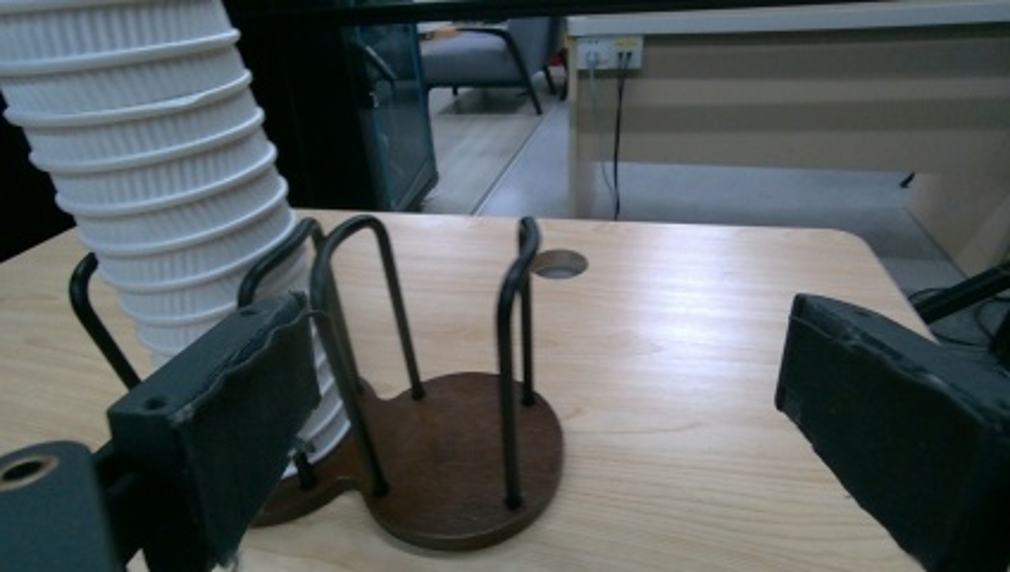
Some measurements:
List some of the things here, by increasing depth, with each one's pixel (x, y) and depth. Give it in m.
- white paper cup: [146, 53]; 0.160 m
- white paper cup: [132, 84]; 0.162 m
- white paper cup: [96, 139]; 0.165 m
- white paper cup: [186, 179]; 0.181 m
- white paper cup: [222, 91]; 0.182 m
- white paper cup: [148, 270]; 0.190 m
- white paper cup: [220, 213]; 0.192 m
- white paper cup: [253, 125]; 0.198 m
- white paper cup: [177, 322]; 0.201 m
- white paper cup: [160, 339]; 0.210 m
- white paper cup: [294, 275]; 0.225 m
- brown wooden cup holder: [458, 461]; 0.258 m
- white power outlet: [591, 51]; 1.382 m
- gray armchair: [518, 51]; 3.139 m

